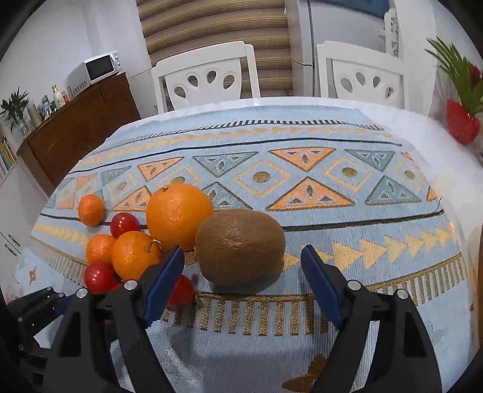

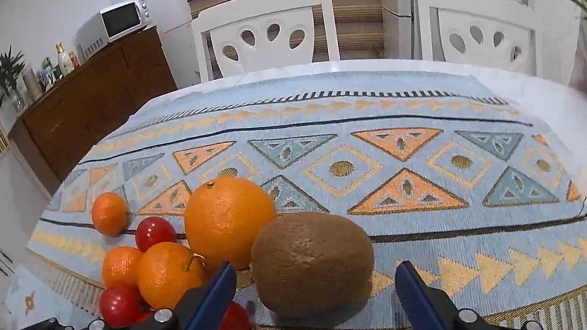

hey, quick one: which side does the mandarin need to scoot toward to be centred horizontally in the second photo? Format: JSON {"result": "right"}
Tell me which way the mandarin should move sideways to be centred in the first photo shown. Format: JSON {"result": "right"}
